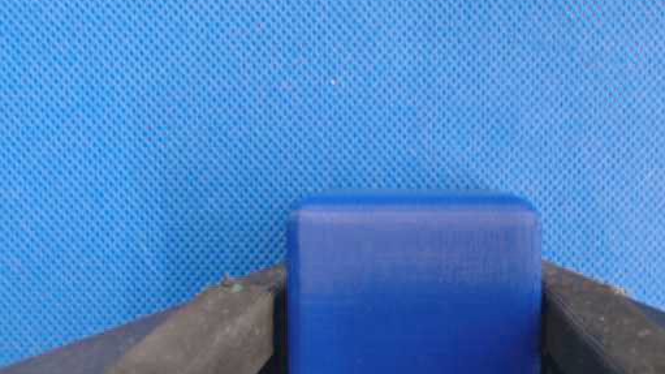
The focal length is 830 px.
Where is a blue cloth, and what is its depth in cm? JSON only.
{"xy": [640, 89], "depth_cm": 14.0}
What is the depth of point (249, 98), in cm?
13.8
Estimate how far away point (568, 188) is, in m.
0.142
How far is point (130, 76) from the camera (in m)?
0.138
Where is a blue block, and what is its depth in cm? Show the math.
Pixel: (414, 289)
Opposite edges: (289, 318), (539, 318)
Size in pixels = 539 - 289 = 250 px
Real size ≈ 3.8 cm
Depth = focal length · real size / size in pixels = 830 · 3.8 / 250 = 12.6 cm
